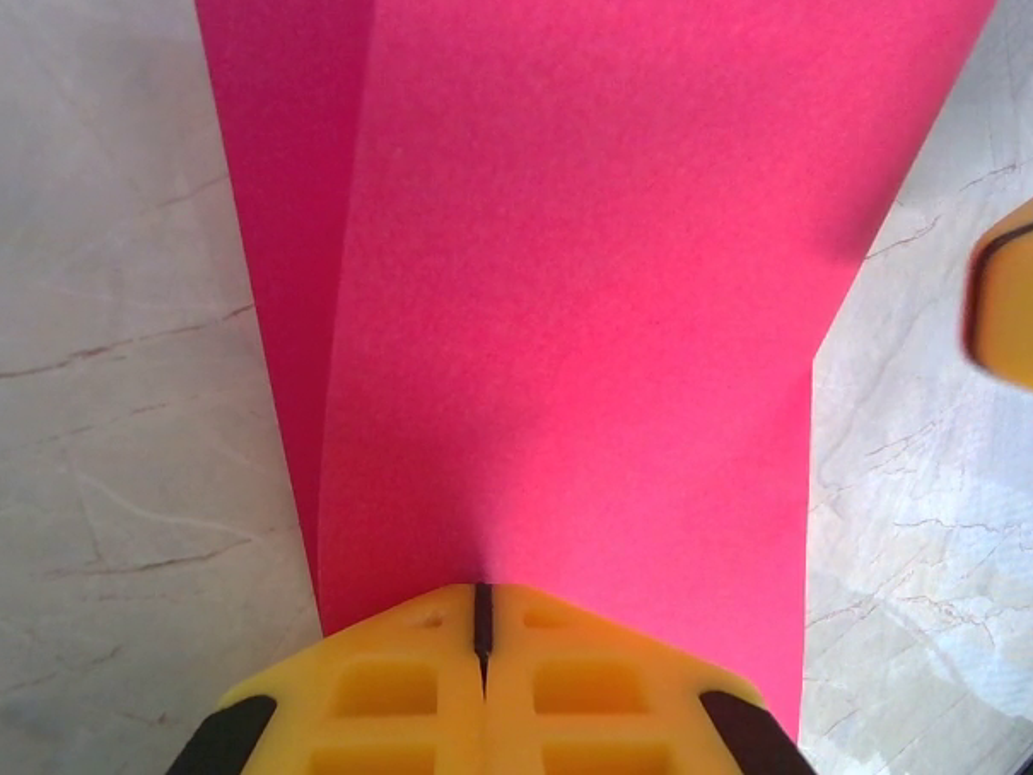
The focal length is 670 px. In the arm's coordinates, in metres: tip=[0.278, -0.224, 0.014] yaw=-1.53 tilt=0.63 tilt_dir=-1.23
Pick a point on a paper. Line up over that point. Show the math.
Paper: pixel (603, 181)
Where the gripper would land: (478, 615)
Offset right in the image ≈ 0.017 m
Offset up in the image ≈ 0.058 m
Image right, in the arm's axes = (cos(yaw), sin(yaw)) = (cos(-1.53), sin(-1.53)) = (0.041, -0.999)
Image up, in the arm's axes = (-sin(yaw), cos(yaw)) = (0.999, 0.041)
Move = offset right × image right + offset up × image up = 0.017 × (0.041, -0.999) + 0.058 × (0.999, 0.041) = (0.059, -0.015) m
Goal = tip + move = (0.278, -0.224) + (0.059, -0.015) = (0.337, -0.239) m
Length of the move = √(0.059² + (-0.015)²) = 0.061 m
Lined up to begin with (within 0.02 m)? 0.061 ≥ 0.02, so no
